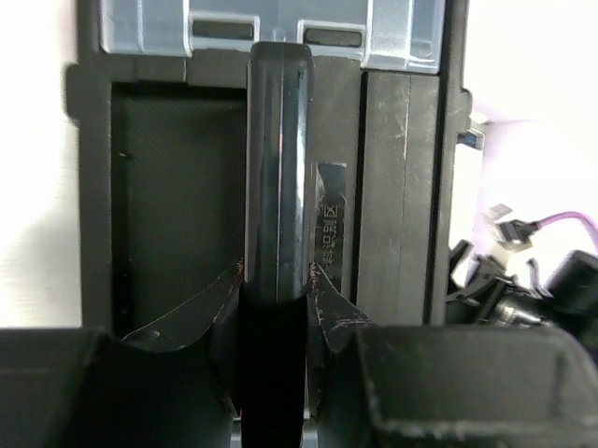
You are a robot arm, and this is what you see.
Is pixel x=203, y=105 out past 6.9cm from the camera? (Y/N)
Y
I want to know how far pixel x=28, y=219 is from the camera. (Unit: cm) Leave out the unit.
30.8
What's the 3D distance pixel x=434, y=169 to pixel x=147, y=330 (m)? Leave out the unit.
0.138
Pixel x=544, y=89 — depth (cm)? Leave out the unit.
60.2
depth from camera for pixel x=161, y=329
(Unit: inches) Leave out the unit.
3.1
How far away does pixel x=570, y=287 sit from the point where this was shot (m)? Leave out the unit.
0.371
